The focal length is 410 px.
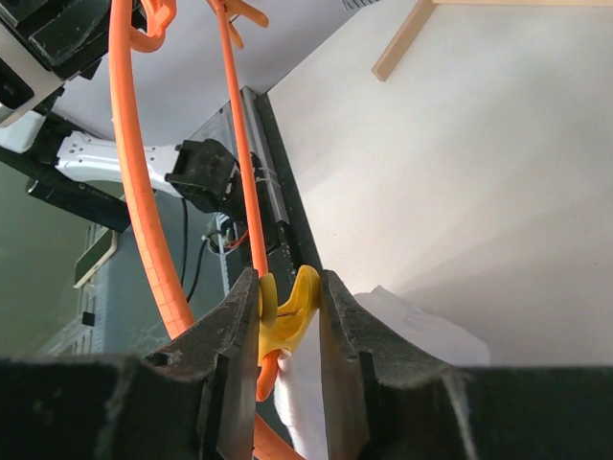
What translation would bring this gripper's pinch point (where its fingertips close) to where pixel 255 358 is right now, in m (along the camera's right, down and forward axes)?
(-0.009, 0.020, -0.032)

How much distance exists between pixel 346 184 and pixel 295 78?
28.8 cm

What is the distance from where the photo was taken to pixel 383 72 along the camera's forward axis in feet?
1.92

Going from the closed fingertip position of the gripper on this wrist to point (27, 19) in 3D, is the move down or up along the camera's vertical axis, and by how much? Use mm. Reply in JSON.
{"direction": "up", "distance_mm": 149}

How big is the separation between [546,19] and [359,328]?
522 millimetres

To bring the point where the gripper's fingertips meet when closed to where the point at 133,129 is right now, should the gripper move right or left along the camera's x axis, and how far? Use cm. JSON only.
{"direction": "left", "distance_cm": 4.9}

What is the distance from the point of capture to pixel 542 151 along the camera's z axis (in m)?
0.41

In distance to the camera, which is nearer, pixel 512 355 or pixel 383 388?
pixel 383 388

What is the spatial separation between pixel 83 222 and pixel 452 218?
1.02 m

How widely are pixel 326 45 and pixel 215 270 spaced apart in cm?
43.0

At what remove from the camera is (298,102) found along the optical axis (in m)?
0.70

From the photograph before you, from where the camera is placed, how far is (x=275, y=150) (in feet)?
2.27

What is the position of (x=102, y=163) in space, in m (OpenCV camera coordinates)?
(-0.299, -0.097, 0.593)

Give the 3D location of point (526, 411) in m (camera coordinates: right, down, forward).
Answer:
(0.017, 0.014, 0.033)

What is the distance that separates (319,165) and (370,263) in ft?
0.62

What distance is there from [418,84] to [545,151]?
0.20 metres

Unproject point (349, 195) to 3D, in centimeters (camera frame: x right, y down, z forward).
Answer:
(5.6, -4.6, 54.7)

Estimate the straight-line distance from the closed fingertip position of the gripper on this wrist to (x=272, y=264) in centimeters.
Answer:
43.4

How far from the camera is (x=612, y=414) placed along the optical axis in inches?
1.30

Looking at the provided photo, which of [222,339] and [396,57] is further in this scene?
[396,57]

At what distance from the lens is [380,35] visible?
63.6 centimetres

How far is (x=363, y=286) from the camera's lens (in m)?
0.48

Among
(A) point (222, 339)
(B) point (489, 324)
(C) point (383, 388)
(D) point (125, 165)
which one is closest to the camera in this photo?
(C) point (383, 388)

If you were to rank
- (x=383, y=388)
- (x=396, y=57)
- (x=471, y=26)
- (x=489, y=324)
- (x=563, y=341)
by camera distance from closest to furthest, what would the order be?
(x=383, y=388)
(x=563, y=341)
(x=489, y=324)
(x=471, y=26)
(x=396, y=57)

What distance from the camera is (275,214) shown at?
61.0 centimetres

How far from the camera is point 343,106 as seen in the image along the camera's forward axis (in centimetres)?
62.6

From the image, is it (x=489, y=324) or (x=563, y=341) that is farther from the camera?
(x=489, y=324)
